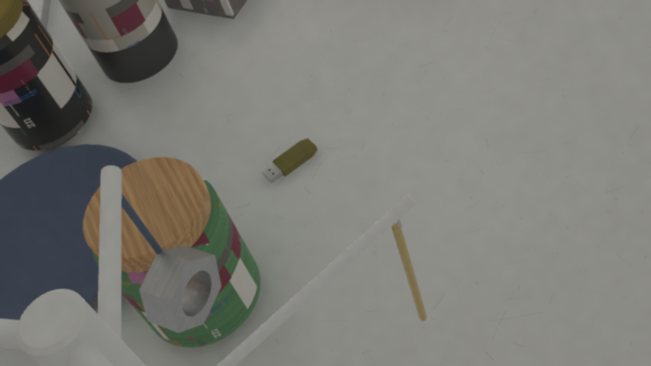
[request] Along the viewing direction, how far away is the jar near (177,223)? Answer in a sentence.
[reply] Measured from the camera, the jar near (177,223) is 49.3 centimetres away.
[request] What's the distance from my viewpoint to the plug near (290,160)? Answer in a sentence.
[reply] The plug near (290,160) is at a depth of 64.4 centimetres.
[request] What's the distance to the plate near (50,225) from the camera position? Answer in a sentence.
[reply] The plate near (50,225) has a depth from the camera of 66.7 centimetres.
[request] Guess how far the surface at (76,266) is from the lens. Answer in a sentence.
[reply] The depth of the surface at (76,266) is 63.5 centimetres.
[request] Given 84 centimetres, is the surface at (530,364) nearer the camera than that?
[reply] Yes.
